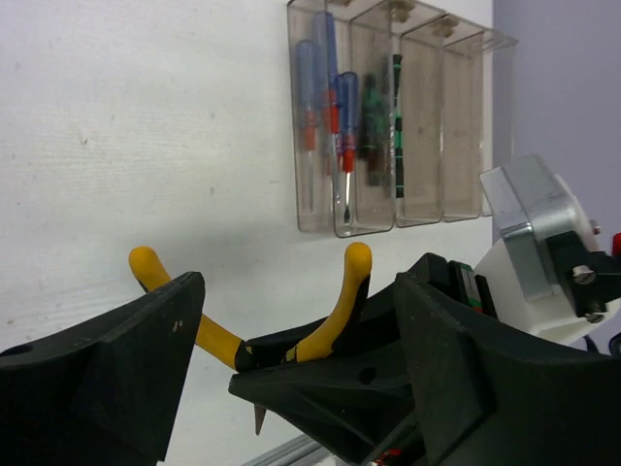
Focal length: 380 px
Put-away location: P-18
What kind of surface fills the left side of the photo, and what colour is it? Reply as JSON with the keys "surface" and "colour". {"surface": "tabletop", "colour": "white"}
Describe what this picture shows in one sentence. A robot gripper with yellow-tipped black fingers is seen over a white surface, near clear compartments holding several screwdrivers, with part of another robot arm at the right.
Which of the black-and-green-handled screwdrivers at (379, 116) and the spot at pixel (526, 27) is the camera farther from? The spot at pixel (526, 27), I'd say.
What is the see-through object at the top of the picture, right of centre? It is a clear plastic organizer divided into compartments.
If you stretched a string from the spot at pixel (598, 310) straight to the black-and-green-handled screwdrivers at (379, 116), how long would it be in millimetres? It's about 320 millimeters.
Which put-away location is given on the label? The put-away location is P-18.
